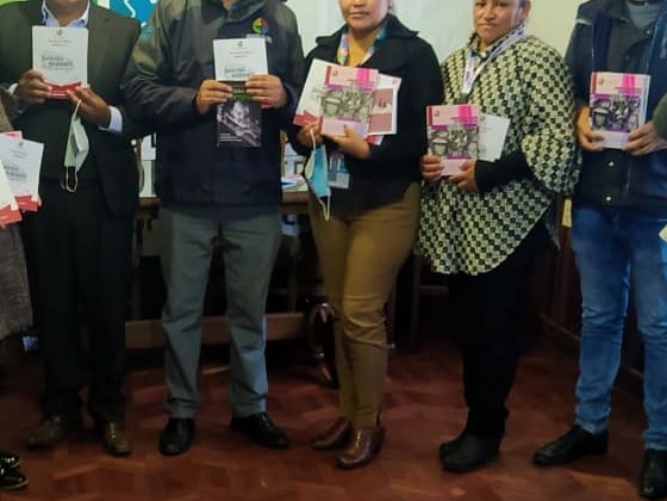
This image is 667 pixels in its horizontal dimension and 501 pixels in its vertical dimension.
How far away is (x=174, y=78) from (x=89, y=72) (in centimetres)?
27

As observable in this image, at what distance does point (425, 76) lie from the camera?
2817 millimetres

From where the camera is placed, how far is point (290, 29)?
9.55 ft

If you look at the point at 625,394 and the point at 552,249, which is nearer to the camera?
the point at 552,249

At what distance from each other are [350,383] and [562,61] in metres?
1.19

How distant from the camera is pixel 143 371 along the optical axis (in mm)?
3906

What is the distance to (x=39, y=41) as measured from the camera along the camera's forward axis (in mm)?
2644

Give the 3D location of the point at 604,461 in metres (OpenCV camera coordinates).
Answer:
(0.89, 0.70, 3.20)

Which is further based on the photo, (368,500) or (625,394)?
(625,394)

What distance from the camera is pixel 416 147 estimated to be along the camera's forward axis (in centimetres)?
282

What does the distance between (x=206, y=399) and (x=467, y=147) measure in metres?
1.49

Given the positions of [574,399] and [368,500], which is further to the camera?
[574,399]

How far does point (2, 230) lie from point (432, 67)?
1.35 m

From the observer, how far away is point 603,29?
284 cm

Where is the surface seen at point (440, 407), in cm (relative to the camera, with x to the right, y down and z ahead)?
(40, 60, 361)

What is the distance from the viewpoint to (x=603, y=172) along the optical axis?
2813 millimetres

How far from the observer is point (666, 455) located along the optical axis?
2946mm

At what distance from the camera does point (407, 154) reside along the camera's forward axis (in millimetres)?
2823

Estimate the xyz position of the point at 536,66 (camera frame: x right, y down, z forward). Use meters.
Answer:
(0.58, -0.53, 2.78)

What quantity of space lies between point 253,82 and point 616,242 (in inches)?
47.8

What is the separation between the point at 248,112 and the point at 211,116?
11 cm
